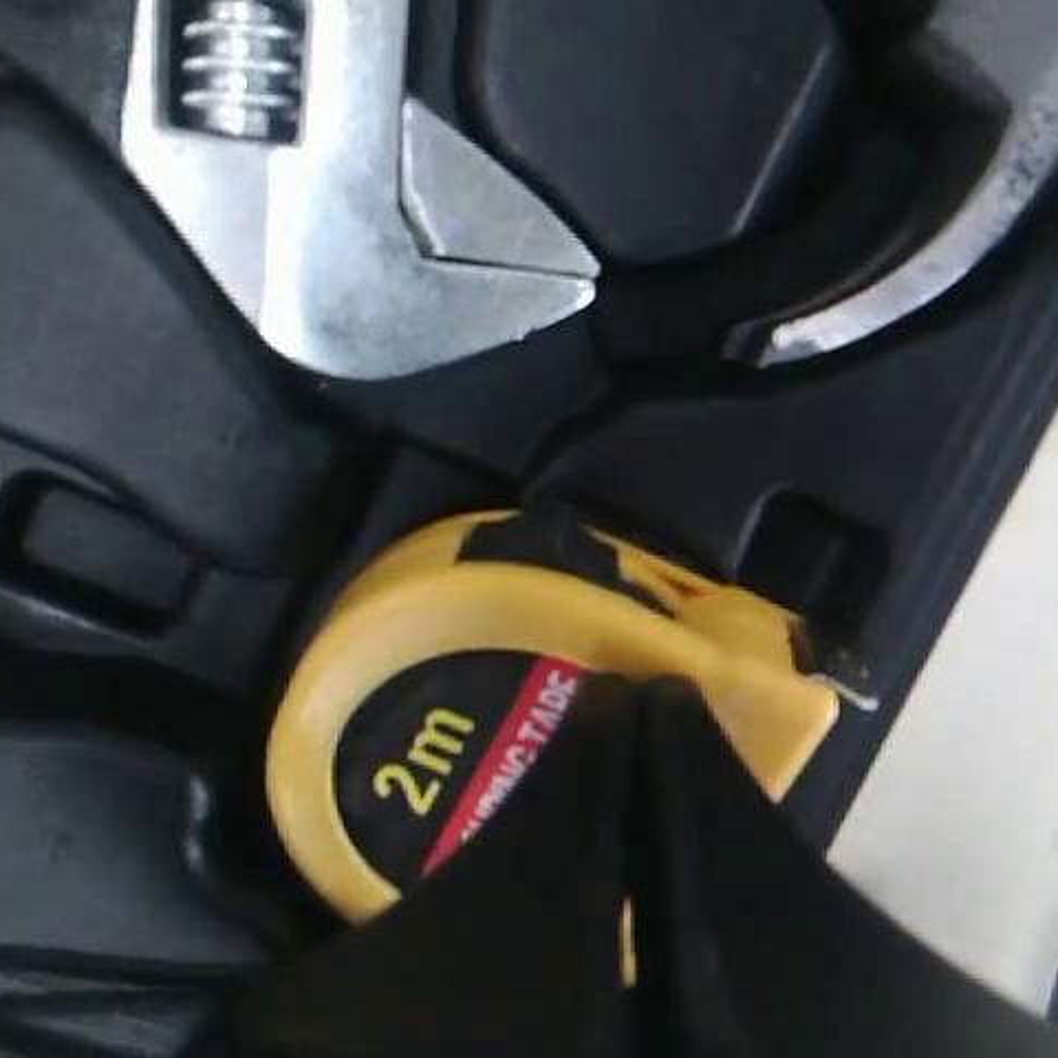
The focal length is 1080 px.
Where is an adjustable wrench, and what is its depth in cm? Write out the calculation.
Pixel: (349, 199)
Opposite edges: (208, 265), (427, 106)
Size in pixels = sqrt((427 - 208)^2 + (265 - 106)^2) = 271 px
Actual size ≈ 2.7 cm
Depth = focal length * actual size / size in pixels = 1080 * 2.7 / 271 = 10.8 cm
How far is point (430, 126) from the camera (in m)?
0.107
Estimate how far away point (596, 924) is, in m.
0.069
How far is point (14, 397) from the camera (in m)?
0.107
